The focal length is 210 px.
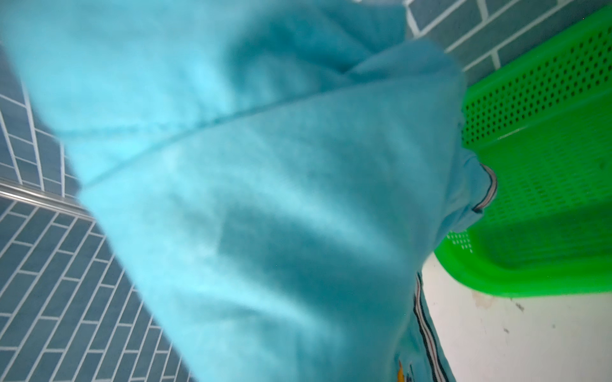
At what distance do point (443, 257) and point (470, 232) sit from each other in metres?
0.099

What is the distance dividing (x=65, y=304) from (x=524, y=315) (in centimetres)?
96.9

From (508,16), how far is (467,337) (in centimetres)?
37.7

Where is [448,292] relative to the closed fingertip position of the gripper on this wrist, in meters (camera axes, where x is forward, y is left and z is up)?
(0.229, -0.212, -0.085)

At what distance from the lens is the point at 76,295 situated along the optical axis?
588 millimetres

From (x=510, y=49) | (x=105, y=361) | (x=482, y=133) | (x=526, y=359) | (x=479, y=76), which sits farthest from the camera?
(x=105, y=361)

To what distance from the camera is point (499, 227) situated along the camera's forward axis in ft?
1.008

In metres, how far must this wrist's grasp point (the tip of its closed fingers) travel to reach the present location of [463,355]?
0.320

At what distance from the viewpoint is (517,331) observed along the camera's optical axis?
26.1cm

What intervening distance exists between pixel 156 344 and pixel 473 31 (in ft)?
3.308

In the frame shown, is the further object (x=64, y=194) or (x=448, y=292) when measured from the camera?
(x=64, y=194)

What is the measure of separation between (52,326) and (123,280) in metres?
0.156

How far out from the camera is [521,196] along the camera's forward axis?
30.2 cm

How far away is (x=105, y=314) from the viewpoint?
616 mm

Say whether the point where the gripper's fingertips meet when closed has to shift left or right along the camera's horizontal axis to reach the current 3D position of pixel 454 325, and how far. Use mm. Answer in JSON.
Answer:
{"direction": "right", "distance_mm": 208}

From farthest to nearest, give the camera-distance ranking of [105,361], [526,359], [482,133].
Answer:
[105,361]
[482,133]
[526,359]

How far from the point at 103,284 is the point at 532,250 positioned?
3.215 ft

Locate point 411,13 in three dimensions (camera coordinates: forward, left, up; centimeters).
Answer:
(25.1, -12.2, 20.0)

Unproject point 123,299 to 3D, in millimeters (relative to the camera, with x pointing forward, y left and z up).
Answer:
(654, 561, -295)

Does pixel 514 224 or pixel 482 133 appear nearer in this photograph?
pixel 514 224

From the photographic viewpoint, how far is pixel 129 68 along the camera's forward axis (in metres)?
0.044

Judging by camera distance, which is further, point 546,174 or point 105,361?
point 105,361

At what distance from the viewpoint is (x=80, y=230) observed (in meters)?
0.641

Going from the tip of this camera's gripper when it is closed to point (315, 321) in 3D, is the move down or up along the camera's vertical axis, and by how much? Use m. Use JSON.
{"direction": "up", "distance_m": 0.022}

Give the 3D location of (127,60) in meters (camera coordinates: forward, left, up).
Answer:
(0.044, 0.037, 0.026)

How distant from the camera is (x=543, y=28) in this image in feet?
0.847

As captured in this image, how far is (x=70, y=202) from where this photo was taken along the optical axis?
63.4 centimetres
